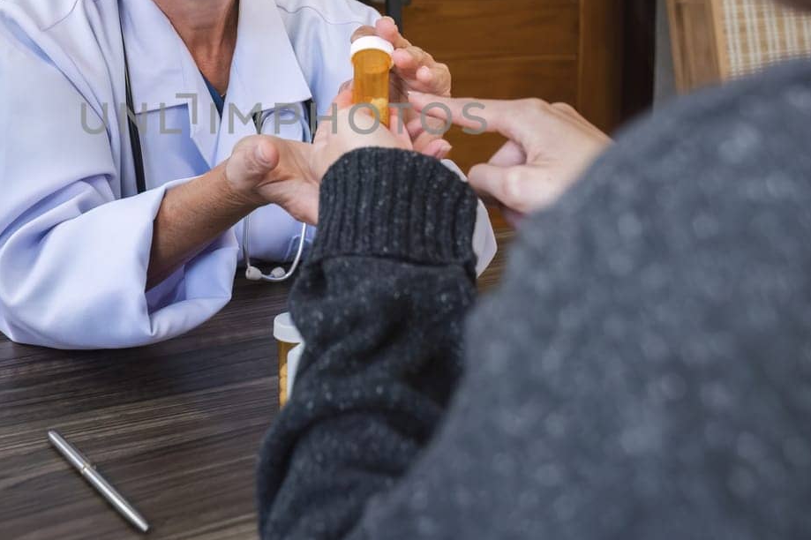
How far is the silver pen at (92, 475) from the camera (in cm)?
79.1
